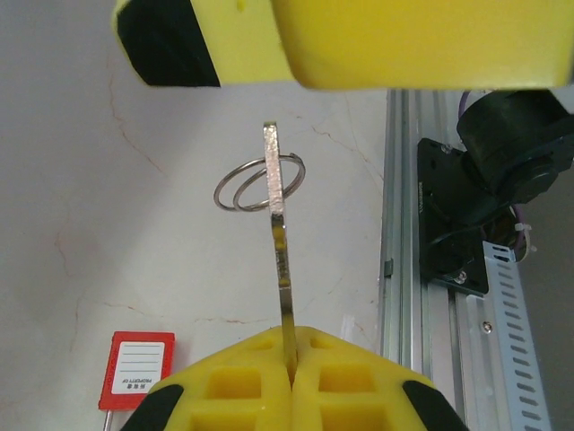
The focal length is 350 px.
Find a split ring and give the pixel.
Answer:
(243, 188)

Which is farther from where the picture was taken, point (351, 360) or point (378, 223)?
point (378, 223)

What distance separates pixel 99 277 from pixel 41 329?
4.8 centimetres

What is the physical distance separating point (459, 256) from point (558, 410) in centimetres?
15.1

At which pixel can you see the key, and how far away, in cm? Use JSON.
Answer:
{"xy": [281, 251], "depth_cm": 6.4}

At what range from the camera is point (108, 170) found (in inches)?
12.15

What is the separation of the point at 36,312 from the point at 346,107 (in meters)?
0.382

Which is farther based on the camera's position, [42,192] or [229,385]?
[42,192]

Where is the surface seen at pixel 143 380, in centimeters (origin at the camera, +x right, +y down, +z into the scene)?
(-8.9, 10.2, 21.6)

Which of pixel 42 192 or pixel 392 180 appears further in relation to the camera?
pixel 392 180

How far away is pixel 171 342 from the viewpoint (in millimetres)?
232

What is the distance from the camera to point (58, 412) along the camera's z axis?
21.2 centimetres

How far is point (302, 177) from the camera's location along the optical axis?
1.155ft

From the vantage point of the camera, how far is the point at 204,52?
0.081 metres

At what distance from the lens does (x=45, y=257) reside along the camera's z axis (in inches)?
10.10

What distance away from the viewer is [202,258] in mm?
290

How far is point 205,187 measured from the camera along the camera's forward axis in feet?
1.073

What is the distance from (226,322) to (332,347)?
0.670 ft

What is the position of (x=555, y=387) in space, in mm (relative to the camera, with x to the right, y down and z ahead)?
(244, 157, 318)
